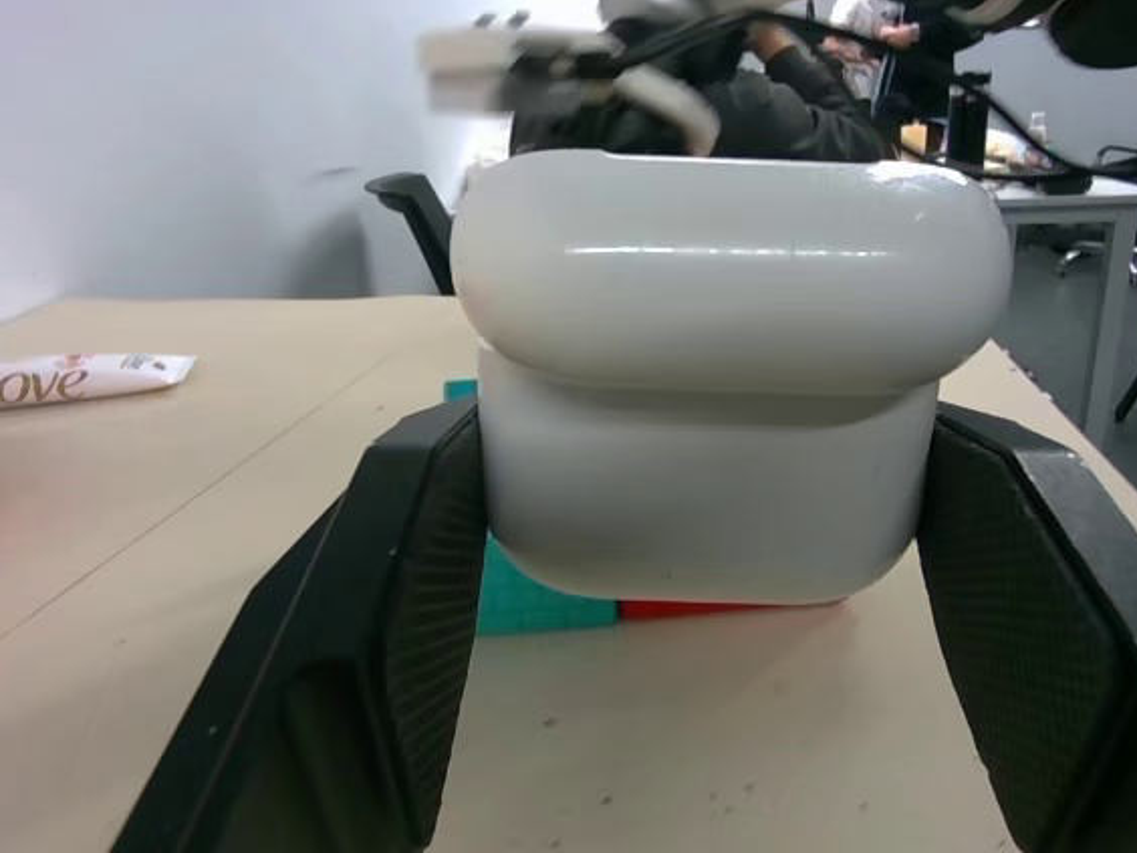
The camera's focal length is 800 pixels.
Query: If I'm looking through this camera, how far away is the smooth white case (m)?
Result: 0.074 meters
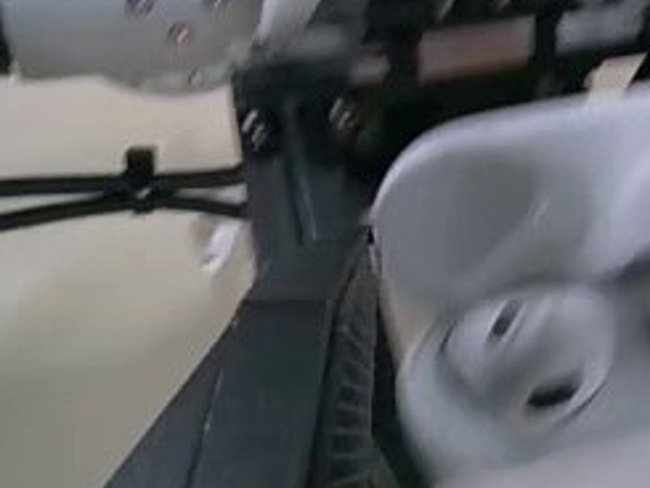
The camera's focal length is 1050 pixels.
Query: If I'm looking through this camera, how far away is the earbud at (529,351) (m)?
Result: 0.127 meters
